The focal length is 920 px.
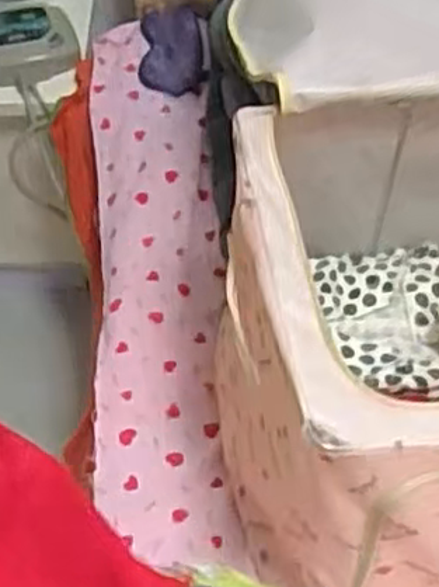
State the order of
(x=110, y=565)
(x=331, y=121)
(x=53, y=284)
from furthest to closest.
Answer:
(x=53, y=284), (x=331, y=121), (x=110, y=565)

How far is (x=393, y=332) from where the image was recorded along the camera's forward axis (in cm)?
102.7

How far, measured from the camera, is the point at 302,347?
718 mm

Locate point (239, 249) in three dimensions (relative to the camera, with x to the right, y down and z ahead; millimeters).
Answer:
(17, -40, 848)

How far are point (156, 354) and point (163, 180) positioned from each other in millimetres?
298

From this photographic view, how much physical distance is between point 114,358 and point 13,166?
0.479m

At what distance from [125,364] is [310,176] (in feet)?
1.024

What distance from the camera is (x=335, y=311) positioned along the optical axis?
3.429ft

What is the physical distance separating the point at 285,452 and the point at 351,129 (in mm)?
358

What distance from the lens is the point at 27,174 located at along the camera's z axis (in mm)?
1447

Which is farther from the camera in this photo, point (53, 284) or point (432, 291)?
point (53, 284)

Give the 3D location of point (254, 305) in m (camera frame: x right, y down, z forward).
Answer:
(0.030, 0.011, 0.819)

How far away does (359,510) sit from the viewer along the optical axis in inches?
28.26

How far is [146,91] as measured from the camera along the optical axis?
1.348 m

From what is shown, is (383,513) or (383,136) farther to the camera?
(383,136)

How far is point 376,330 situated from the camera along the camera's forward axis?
1023mm

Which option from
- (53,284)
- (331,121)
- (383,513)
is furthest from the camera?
(53,284)

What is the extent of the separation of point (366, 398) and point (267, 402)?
13.8 centimetres

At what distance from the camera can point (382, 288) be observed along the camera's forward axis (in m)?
1.061

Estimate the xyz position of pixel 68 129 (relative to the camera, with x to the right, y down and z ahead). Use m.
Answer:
(-0.229, -0.244, 1.384)

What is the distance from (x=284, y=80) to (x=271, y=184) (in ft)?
0.382

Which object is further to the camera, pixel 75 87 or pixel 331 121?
pixel 75 87

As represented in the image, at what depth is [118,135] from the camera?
1.328 meters
